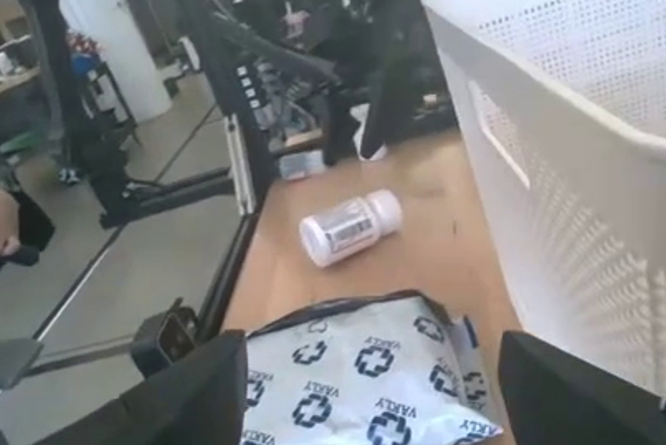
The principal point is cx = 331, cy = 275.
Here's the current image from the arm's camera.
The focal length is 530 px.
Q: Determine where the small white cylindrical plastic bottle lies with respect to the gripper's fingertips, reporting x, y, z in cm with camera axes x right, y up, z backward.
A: (1.7, 6.4, -41.0)
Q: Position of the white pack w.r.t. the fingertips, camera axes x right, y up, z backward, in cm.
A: (1.5, -4.9, -20.4)
